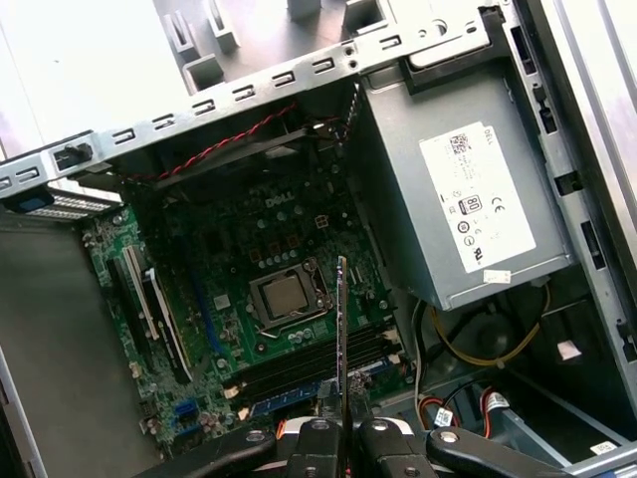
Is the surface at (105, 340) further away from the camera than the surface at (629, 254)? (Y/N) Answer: Y.
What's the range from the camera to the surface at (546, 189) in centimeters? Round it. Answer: 22 cm.
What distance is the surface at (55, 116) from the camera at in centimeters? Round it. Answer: 37 cm.
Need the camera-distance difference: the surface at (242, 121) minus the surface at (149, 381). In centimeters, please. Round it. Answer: -14 cm.
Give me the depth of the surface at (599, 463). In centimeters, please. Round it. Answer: 21 cm.
